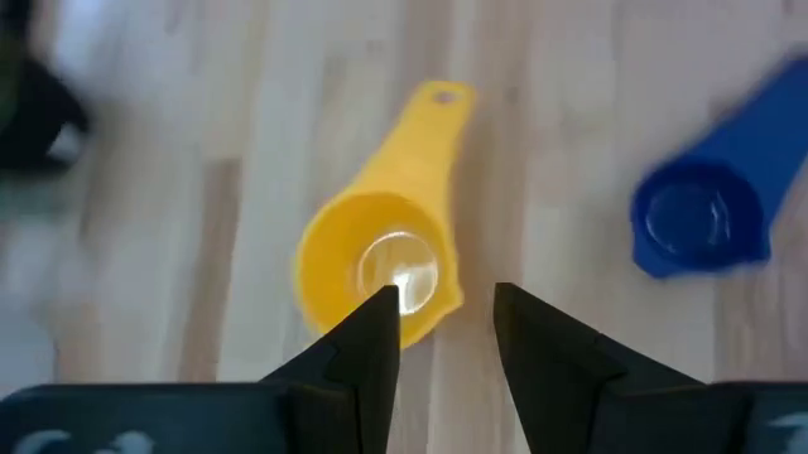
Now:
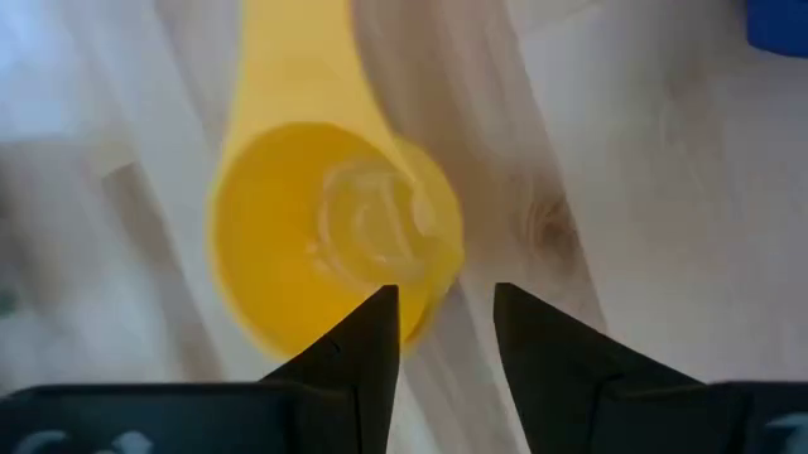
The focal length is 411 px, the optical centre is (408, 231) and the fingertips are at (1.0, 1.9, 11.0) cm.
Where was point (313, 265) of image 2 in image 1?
[345, 283]
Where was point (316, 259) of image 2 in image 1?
[348, 279]
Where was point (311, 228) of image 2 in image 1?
[354, 259]
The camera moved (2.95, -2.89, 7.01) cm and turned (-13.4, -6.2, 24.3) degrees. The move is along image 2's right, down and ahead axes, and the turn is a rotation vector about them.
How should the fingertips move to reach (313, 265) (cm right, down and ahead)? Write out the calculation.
In image 1: (345, 283)
Lens distortion: small
With the camera's turn undone = (345, 283) rotated by (13.4, 6.2, -24.3) degrees = (396, 201)
Shift in x = 396 - 313 = 83 px
Pixels from centre = 396 - 408 = -12 px
Depth = (focal length · move right - pixels from centre · move ahead) / shift = (411 · 2.95 - (-12) · 7.01) / 83 = (1212.45 - (-84.12)) / 83 = 1296.57 / 83 = 15.6 cm
Right of the camera = (x - centre x) · depth / focal length = (313 - 408) · 15.6 / 411 = -3.6 cm
Down from the camera = (y - centre y) · depth / focal length = (265 - 231) · 15.6 / 411 = 1.3 cm
Offset = (right, down, depth) - fingertips = (-3.6, 1.3, 15.6) - (1.0, 1.9, 11.0) = (-4.6, -0.6, 4.6) cm
Would closing now pinch that exact spot? no
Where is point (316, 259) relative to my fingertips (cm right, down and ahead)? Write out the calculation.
In image 1: (348, 279)
Lens distortion: small
With the camera's turn undone = (348, 279) rotated by (13.4, 6.2, -24.3) degrees = (397, 196)
Shift in x = 397 - 316 = 81 px
Pixels from centre = 397 - 408 = -11 px
Depth = (focal length · move right - pixels from centre · move ahead) / shift = (411 · 2.95 - (-11) · 7.01) / 81 = (1212.45 - (-77.11)) / 81 = 1289.56 / 81 = 15.9 cm
Right of the camera = (x - centre x) · depth / focal length = (316 - 408) · 15.9 / 411 = -3.6 cm
Down from the camera = (y - centre y) · depth / focal length = (259 - 231) · 15.9 / 411 = 1.1 cm
Offset = (right, down, depth) - fingertips = (-3.6, 1.1, 15.9) - (1.0, 1.9, 11.0) = (-4.6, -0.8, 4.9) cm
Would closing now pinch that exact spot? no
